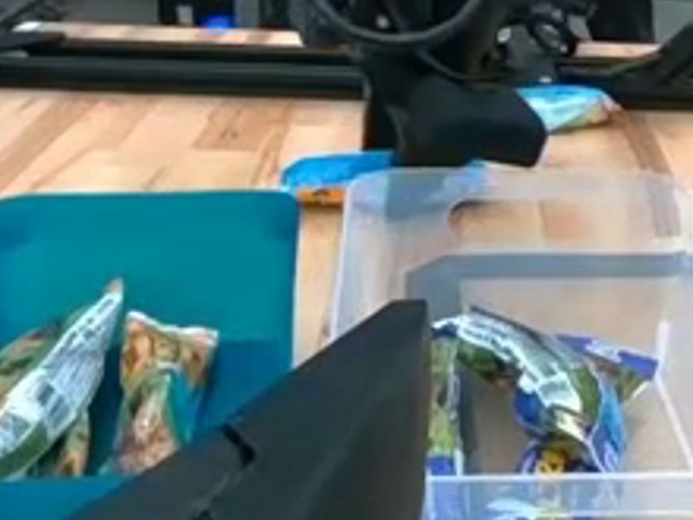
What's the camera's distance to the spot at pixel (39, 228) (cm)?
Approximately 44.0 centimeters.
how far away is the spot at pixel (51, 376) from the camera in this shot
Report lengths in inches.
Depth: 14.7 inches.
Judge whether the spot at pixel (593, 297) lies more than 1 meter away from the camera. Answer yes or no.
No.
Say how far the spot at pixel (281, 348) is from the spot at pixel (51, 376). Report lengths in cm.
It comes to 10.3 centimeters.
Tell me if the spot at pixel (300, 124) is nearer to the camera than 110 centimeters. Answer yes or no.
Yes.
